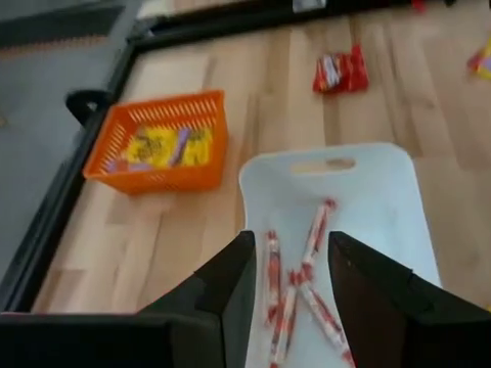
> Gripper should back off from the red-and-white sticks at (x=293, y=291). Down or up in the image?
up
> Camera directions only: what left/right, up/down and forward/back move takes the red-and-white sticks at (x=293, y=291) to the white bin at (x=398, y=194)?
9.0 centimeters right / 8.6 centimeters up / 0.8 centimeters back
